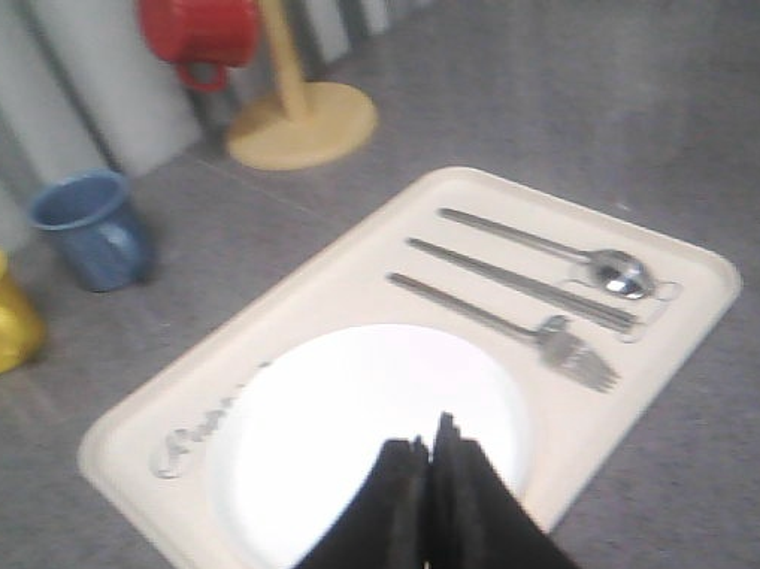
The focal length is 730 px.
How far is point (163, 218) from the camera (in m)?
0.644
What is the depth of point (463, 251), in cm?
55.3
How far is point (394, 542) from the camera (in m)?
0.079
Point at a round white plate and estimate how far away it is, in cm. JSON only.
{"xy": [360, 433], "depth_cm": 43.6}
